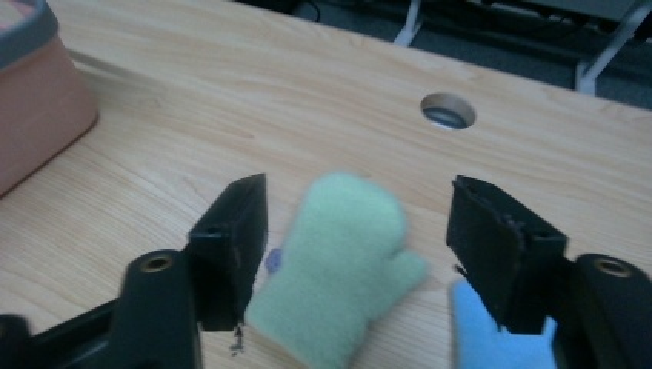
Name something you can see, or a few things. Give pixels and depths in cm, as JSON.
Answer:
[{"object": "pink tub", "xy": [37, 99], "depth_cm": 21.9}, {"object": "blue glove", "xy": [491, 339], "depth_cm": 17.8}, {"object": "green mitten", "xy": [339, 260], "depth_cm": 18.9}]

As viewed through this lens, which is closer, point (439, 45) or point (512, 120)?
point (512, 120)

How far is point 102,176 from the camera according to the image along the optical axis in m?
0.240

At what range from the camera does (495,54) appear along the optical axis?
1492 millimetres

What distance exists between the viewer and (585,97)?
1.058 ft

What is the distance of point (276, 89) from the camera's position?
30.8 centimetres

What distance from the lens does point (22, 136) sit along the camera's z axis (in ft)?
0.722

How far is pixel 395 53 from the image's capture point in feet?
1.166

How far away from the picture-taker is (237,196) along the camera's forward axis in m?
0.084

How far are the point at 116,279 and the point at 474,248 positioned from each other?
200mm

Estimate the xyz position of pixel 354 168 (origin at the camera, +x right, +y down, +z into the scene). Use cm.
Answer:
(2.2, -1.2, 25.6)

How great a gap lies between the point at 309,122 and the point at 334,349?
0.594ft

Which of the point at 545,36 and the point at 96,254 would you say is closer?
the point at 96,254

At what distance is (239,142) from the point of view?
26.6 cm

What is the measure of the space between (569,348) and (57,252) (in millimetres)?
254

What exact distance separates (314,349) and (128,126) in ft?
0.750

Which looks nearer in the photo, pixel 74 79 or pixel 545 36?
pixel 74 79

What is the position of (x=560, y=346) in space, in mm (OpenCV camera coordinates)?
(45, 31, 63)
